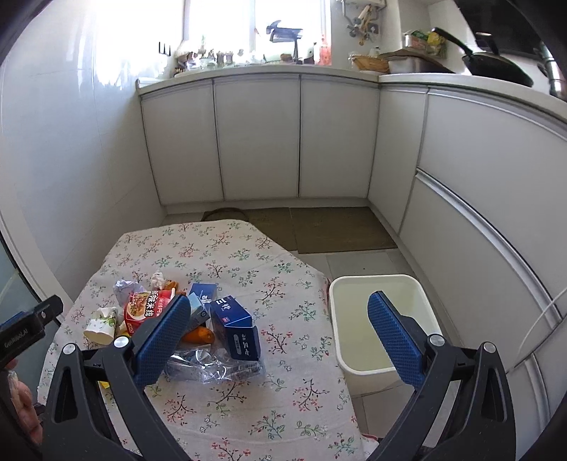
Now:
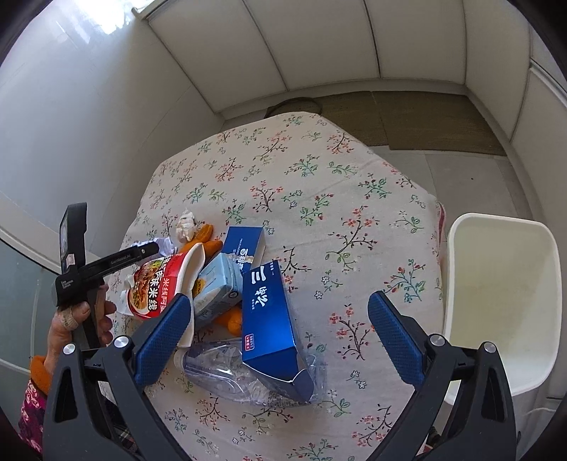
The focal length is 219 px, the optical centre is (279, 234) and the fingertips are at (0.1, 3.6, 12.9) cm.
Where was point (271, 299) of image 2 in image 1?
[234, 307]
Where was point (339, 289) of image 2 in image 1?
[264, 317]
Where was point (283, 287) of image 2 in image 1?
[237, 303]
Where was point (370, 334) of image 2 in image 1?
[287, 339]
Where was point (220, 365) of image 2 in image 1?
[194, 360]
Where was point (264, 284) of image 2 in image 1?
[226, 303]
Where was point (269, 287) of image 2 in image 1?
[231, 304]
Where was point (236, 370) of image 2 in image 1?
[204, 363]
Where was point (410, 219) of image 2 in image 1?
[304, 282]
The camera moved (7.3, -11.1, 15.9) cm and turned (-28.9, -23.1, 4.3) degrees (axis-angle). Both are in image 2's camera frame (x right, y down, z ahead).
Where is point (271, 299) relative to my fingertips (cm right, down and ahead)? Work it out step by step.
Same point in image 1: (234, 307)
Lens distortion: small
Without the rotation = (234, 307) rotated by (28.9, 23.1, -4.3) degrees = (327, 192)
Disparity in y = 192 - 299 = -107 px
Pixels from centre = 192 - 234 = -42 px
Depth = (focal length × move down - pixels from centre × move ahead) / disparity = (219 × (-11.1) - (-42) × 15.9) / (-107) = (-2430.9 - (-667.8)) / (-107) = -1763.1 / (-107) = 16.5 cm
Right of the camera ≈ -0.5 cm
Down from the camera ≈ 5.0 cm
From the fingertips = (right, down, depth) - fingertips = (-0.5, 5.0, 16.5) - (0.1, 3.6, 12.9) = (-0.6, 1.4, 3.6) cm
Between the fingers? no
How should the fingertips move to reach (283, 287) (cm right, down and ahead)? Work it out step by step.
Same point in image 1: (237, 303)
Lens distortion: small
Without the rotation = (237, 303) rotated by (28.9, 23.1, -4.3) degrees = (329, 188)
Disparity in y = 188 - 287 = -99 px
Pixels from centre = 188 - 234 = -46 px
Depth = (focal length × move down - pixels from centre × move ahead) / disparity = (219 × (-11.1) - (-46) × 15.9) / (-99) = (-2430.9 - (-731.4)) / (-99) = -1699.5 / (-99) = 17.2 cm
Right of the camera = (x - centre x) × depth / focal length = (283 - 279) × 17.2 / 219 = 0.3 cm
Down from the camera = (y - centre y) × depth / focal length = (287 - 234) × 17.2 / 219 = 4.2 cm
From the fingertips = (right, down, depth) - fingertips = (0.3, 4.2, 17.2) - (0.1, 3.6, 12.9) = (0.2, 0.6, 4.3) cm
Between the fingers? no
